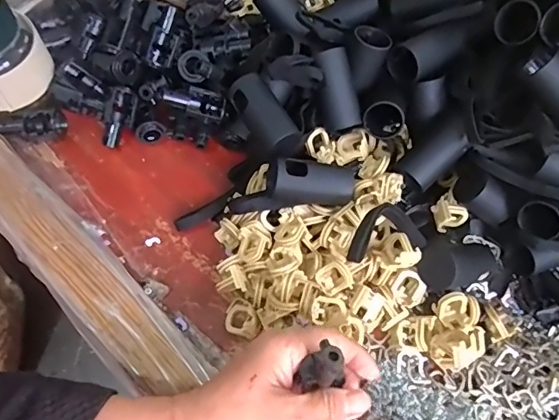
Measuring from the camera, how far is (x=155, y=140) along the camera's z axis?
0.41 meters

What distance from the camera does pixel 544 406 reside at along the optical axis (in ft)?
1.09

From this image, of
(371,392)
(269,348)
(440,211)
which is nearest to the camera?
(269,348)

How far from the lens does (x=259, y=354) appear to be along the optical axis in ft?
0.87

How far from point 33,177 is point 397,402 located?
329mm

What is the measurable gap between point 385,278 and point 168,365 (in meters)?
0.17

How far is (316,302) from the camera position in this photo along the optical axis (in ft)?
1.09

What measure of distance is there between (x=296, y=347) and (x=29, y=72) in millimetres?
307

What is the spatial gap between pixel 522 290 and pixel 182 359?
0.26 m

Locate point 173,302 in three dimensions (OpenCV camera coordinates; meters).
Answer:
(-0.082, 0.071, 0.360)

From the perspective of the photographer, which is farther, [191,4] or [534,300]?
[191,4]

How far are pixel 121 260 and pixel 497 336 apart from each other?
29.2 centimetres

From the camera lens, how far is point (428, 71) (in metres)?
0.35

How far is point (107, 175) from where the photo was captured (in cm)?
40.3

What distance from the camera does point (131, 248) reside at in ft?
1.23

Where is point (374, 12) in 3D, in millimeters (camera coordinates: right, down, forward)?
(88, -183, 427)

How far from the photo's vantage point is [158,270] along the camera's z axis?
14.55 inches

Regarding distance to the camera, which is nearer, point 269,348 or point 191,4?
point 269,348

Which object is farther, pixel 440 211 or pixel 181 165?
pixel 181 165

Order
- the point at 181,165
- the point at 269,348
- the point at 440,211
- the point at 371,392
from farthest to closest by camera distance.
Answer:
the point at 181,165 → the point at 440,211 → the point at 371,392 → the point at 269,348

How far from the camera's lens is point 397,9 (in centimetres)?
40.6

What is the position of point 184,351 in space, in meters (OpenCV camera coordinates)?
(-0.067, 0.100, 0.329)

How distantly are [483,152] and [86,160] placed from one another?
1.093 ft
